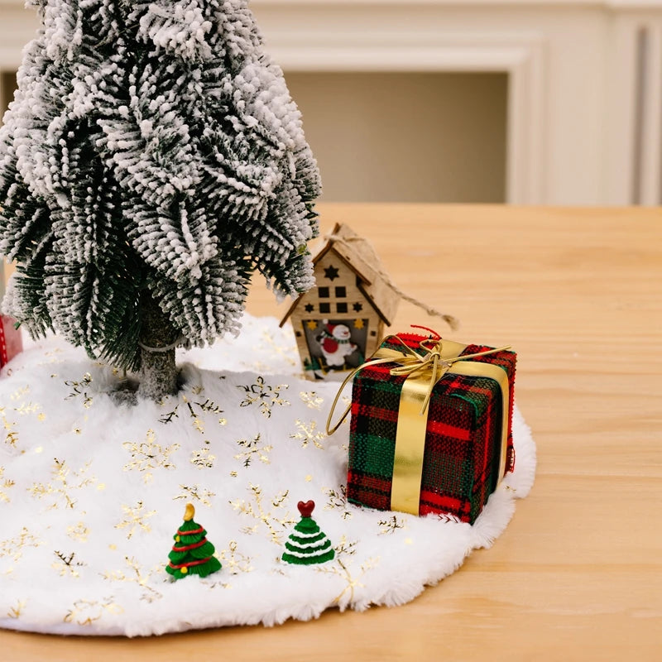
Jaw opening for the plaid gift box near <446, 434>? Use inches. About 2.9 in.
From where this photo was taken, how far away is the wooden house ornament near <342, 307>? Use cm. About 73.0 cm.
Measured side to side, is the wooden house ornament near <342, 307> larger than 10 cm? No.
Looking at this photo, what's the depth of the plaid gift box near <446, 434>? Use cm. About 58.9 cm.
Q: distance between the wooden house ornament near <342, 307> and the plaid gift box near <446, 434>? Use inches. About 6.2 in.
